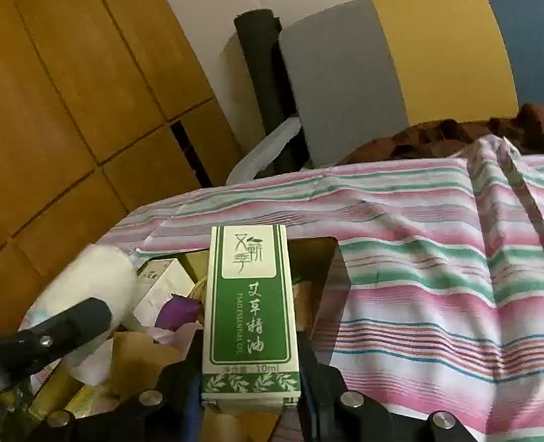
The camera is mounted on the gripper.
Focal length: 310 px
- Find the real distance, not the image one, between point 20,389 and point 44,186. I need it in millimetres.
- Close to 638 millimetres.
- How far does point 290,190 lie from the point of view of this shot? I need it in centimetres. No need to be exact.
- About 53 centimetres from the camera.
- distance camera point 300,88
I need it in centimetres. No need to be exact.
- 103 centimetres from the camera.
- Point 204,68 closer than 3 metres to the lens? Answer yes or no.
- Yes.
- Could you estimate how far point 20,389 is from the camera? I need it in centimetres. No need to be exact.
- 32 centimetres.
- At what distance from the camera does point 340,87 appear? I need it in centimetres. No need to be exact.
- Estimated at 96 centimetres.
